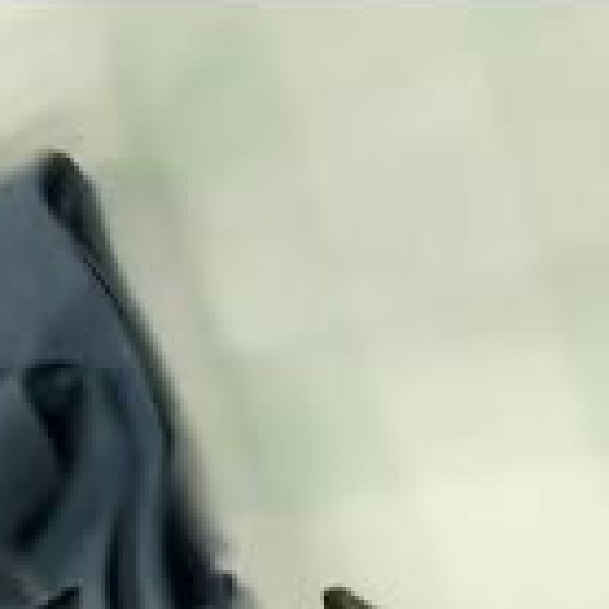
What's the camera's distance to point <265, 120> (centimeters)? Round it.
23 cm from the camera.

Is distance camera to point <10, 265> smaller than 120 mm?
No

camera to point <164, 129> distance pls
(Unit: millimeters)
That's 240 mm.

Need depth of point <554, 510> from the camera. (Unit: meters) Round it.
About 0.21 m from the camera.

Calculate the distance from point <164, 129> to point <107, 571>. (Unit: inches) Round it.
About 5 in.

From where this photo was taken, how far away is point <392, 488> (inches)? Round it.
About 9 in from the camera.

